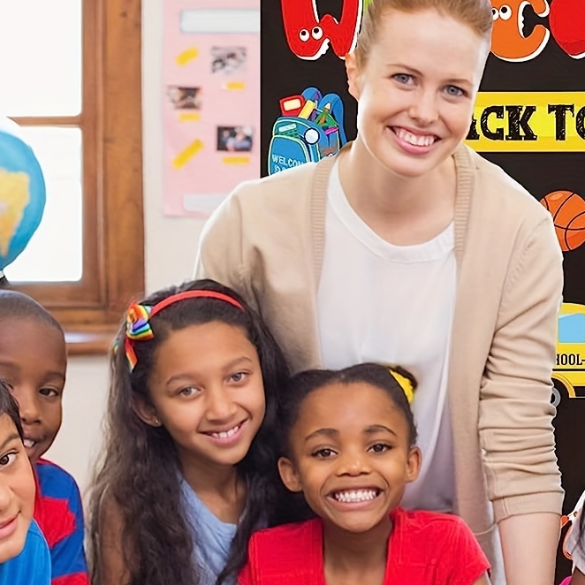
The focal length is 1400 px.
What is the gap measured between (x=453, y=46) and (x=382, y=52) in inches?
3.8

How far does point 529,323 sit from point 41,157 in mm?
2089

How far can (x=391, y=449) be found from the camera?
1.77 metres

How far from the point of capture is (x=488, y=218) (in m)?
1.93

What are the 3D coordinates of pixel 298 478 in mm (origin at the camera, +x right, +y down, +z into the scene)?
(8, 237, 1799)

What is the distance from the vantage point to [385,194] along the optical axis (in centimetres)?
192

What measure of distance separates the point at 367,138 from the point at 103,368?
1.78 meters

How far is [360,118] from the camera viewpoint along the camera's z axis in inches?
74.1

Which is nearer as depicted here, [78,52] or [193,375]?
[193,375]

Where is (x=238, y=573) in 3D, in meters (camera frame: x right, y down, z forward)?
(-0.07, 0.35, 1.78)

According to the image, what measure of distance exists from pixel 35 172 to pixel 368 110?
4.93ft

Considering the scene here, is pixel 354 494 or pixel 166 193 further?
pixel 166 193

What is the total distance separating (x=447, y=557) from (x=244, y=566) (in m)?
0.26

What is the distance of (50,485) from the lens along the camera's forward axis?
1.88 meters

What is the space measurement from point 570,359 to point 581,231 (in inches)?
12.7

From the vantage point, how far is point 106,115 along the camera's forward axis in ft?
11.7

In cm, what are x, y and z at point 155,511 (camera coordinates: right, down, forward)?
(-17, 28, 180)

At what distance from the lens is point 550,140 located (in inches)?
138

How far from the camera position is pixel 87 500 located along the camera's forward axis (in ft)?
6.71

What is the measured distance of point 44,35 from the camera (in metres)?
3.73

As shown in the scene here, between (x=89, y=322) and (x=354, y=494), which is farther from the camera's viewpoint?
(x=89, y=322)
